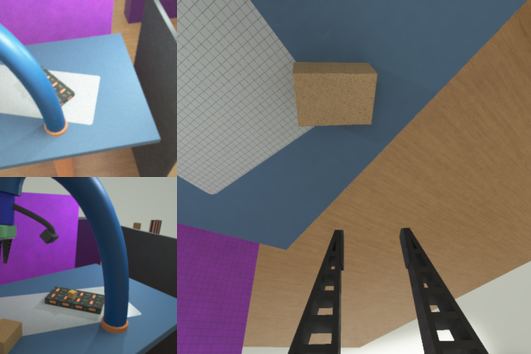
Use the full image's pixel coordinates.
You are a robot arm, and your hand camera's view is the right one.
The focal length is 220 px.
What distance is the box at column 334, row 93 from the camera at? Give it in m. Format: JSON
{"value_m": 0.256}
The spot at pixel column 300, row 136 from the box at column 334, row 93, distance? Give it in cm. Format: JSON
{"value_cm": 10.6}
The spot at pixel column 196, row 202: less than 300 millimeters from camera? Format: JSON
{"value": false}
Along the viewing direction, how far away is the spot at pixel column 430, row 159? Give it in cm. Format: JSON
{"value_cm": 170.3}
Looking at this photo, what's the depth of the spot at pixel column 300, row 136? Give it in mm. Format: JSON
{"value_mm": 337}
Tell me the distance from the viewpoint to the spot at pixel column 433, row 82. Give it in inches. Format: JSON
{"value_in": 12.5}
